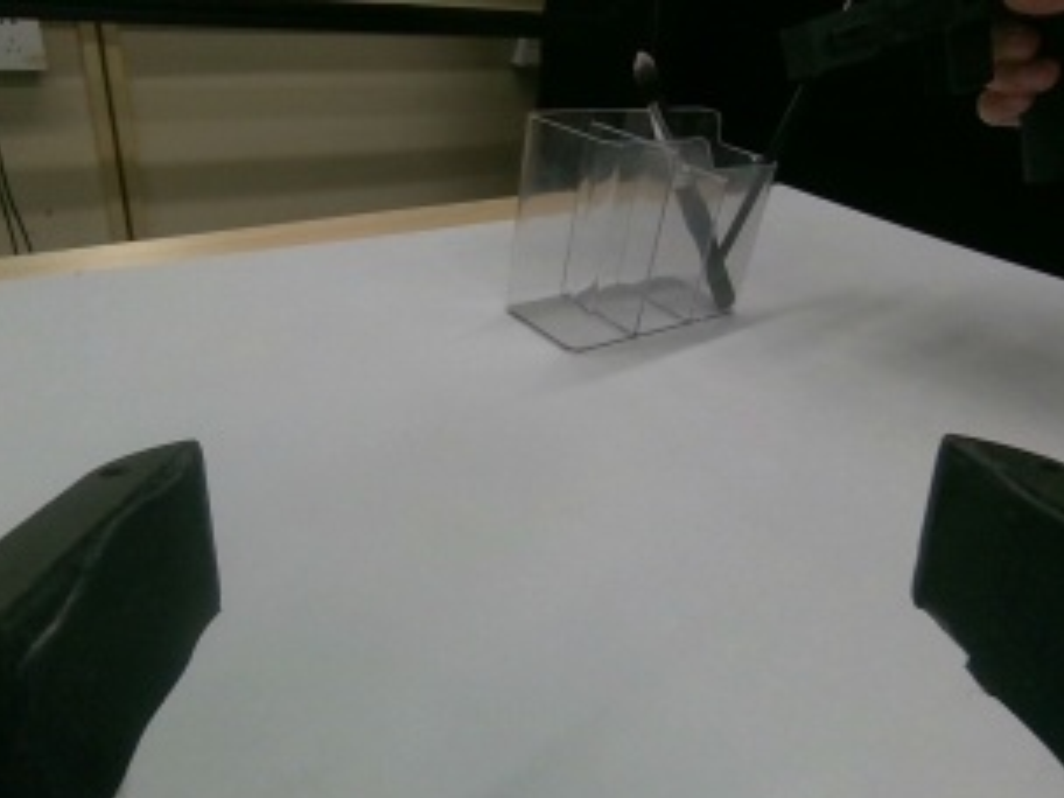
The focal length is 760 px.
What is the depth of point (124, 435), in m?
0.28
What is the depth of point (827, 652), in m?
0.22
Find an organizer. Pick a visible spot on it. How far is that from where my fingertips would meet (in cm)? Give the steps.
Where the fingertips would meet: pixel (556, 470), depth ≈ 11.4 cm
Organizer: pixel (642, 201), depth ≈ 34.3 cm
Ahead = object depth - fingertip depth = 34.3 - 11.4 = 22.9 cm
Right of the fingertips ≈ 5.9 cm
Down from the fingertips ≈ -10.7 cm
Distance = √(ahead² + right² + down²) = √(22.9² + 5.9² + (-10.7)²) = 26.0 cm
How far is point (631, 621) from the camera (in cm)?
22.5
